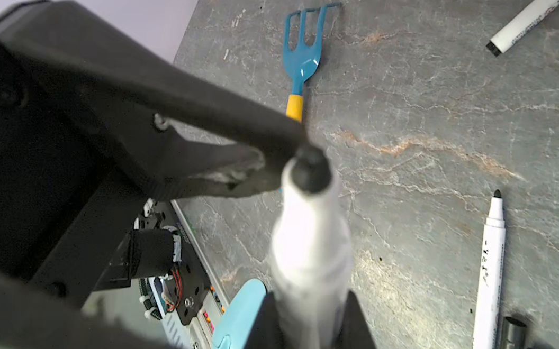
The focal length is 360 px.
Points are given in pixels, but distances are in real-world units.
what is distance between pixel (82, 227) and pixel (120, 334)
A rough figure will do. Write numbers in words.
seven centimetres

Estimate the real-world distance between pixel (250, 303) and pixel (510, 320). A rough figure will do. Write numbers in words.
twenty-seven centimetres

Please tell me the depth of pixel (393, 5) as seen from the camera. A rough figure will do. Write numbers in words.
thirty-three centimetres

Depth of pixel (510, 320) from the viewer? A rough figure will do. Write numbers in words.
twenty-five centimetres

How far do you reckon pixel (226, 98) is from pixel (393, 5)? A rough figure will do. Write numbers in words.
thirty-one centimetres

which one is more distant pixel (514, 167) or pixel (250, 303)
pixel (250, 303)

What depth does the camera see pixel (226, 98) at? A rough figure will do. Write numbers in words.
eight centimetres

